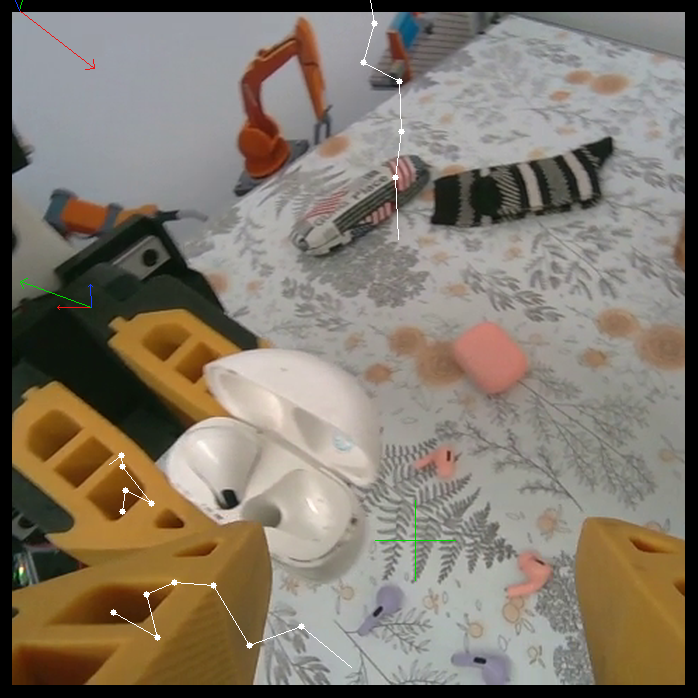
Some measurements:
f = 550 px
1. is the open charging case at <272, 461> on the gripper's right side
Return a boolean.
false
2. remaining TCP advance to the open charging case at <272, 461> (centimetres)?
around 3.1 cm
